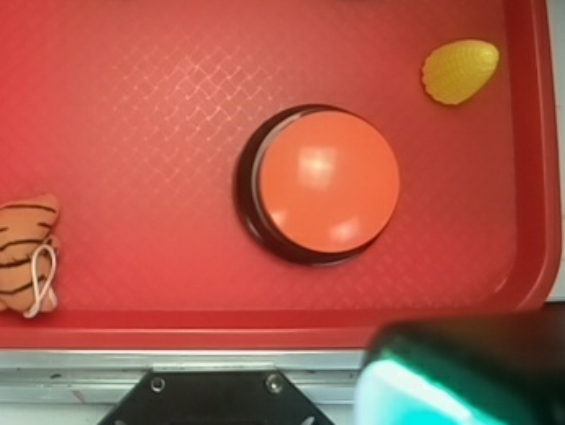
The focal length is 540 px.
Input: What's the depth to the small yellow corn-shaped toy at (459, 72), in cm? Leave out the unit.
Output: 30.2
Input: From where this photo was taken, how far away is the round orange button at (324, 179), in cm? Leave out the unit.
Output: 27.2
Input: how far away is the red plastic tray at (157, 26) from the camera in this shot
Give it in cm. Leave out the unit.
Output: 29.8
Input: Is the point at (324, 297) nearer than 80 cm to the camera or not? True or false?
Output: True
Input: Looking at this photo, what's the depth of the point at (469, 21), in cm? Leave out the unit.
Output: 33.6
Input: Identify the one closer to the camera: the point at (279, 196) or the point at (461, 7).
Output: point at (279, 196)
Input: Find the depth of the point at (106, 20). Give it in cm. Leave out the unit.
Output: 29.2
